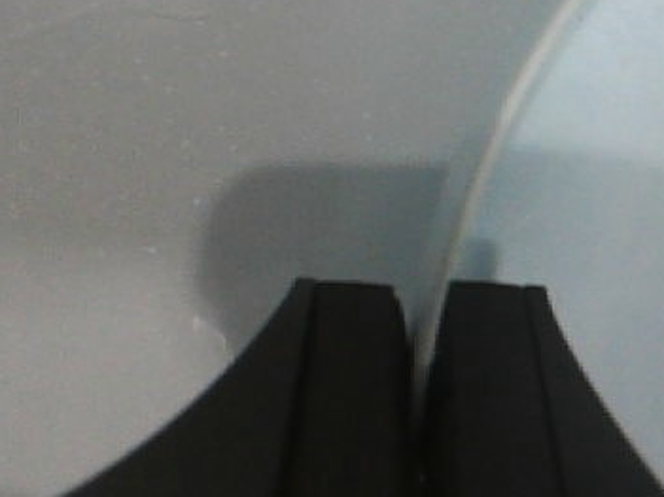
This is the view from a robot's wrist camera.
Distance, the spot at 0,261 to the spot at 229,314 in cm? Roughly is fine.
3
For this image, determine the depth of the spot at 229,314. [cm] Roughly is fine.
15
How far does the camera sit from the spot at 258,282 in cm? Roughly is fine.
15
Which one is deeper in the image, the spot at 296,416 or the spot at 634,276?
spot at 634,276
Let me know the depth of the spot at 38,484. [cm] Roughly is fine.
16
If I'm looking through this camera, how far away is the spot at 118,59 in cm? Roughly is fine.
13
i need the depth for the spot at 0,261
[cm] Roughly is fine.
14
